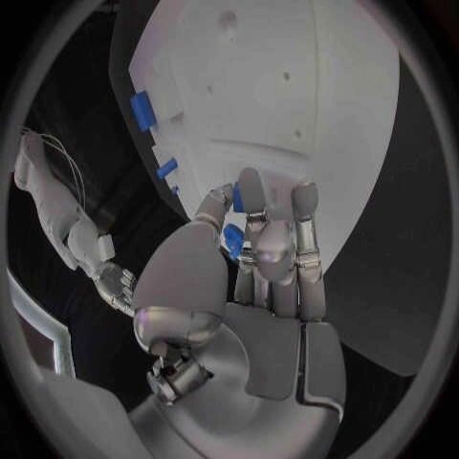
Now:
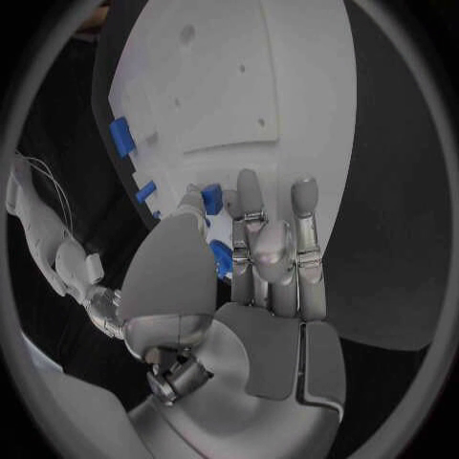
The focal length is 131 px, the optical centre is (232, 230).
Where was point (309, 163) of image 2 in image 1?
[336, 183]
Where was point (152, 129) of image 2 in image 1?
[178, 109]
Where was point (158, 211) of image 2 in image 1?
[176, 187]
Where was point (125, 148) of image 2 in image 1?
[146, 123]
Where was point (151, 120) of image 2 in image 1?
[178, 101]
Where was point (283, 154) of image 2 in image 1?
[313, 168]
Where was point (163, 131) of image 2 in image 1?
[191, 114]
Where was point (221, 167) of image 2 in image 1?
[250, 163]
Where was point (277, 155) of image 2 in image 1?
[308, 167]
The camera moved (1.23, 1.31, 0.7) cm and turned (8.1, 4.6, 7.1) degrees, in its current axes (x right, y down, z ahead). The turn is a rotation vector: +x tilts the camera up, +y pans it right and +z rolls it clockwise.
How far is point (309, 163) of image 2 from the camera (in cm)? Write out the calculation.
Match in image 1: (336, 183)
Lens distortion: too large to triangulate
Depth by eye ≈ 8.1 cm
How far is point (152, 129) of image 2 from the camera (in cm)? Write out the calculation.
Match in image 1: (178, 109)
Lens distortion: too large to triangulate
Depth by eye ≈ 13.2 cm
